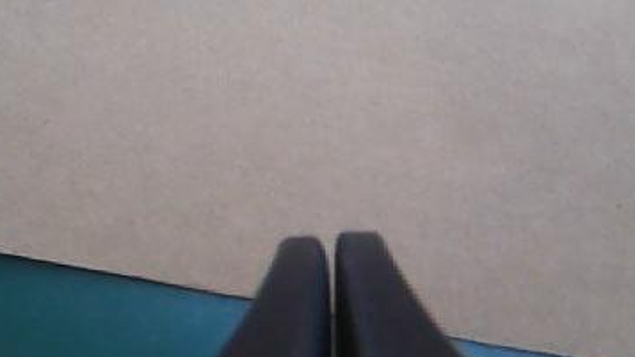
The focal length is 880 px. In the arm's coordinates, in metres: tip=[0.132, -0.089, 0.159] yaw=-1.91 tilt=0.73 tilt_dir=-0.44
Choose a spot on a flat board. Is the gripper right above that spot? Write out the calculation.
Flat board: at (333, 45)
Going straight down, the gripper lands at: (301, 343)
Gap right in the image ≈ 0.010 m
Gap up in the image ≈ 0.074 m
Image right, in the arm's axes = (cos(yaw), sin(yaw)) = (cos(-1.91), sin(-1.91)) = (-0.333, -0.943)
Image up, in the arm's axes = (-sin(yaw), cos(yaw)) = (0.943, -0.333)
Move = gap right * image right + gap up * image up = 0.010 * (-0.333, -0.943) + 0.074 * (0.943, -0.333) = (0.066, -0.034) m
New position = tip + move = (0.132, -0.089) + (0.066, -0.034) = (0.198, -0.123) m
Length of the move = sqrt(0.066^2 + (-0.034)^2) = 0.074 m
Lined up (within 0.02 m)? 0.074 >= 0.02, so no
